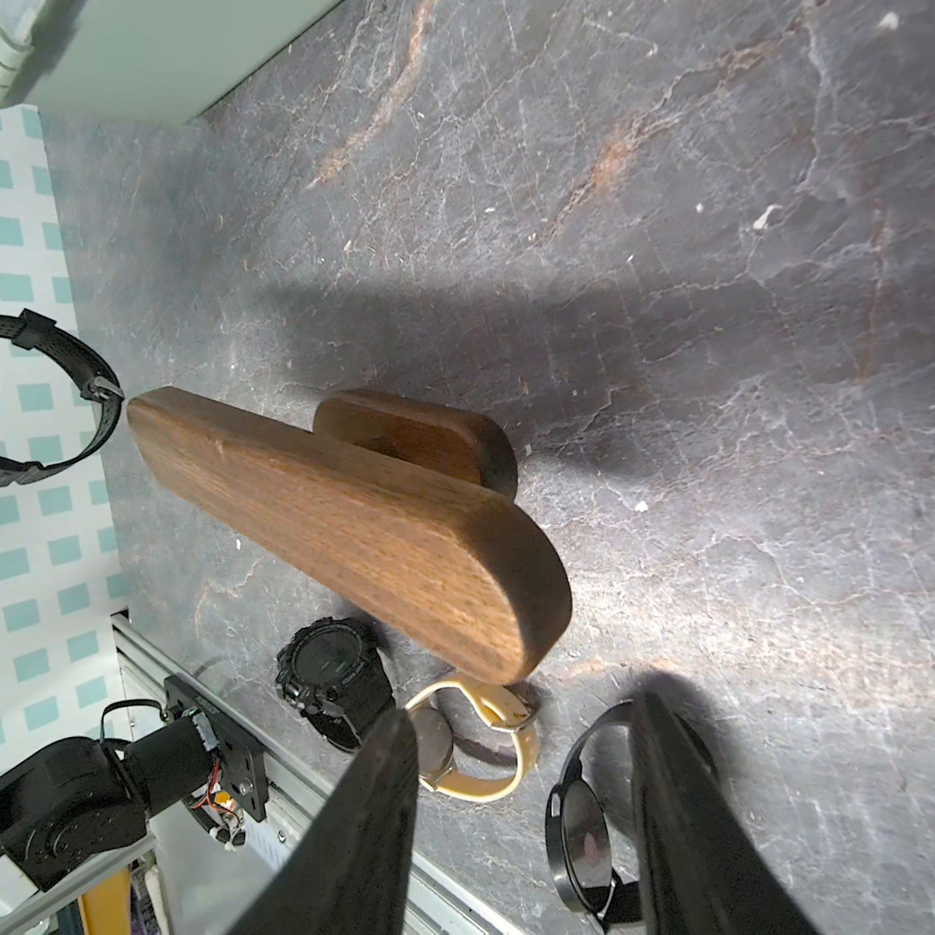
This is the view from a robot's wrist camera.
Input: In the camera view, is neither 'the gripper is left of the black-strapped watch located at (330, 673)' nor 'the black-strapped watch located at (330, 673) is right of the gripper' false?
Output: no
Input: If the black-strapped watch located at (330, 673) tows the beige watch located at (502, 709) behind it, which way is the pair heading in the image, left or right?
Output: left
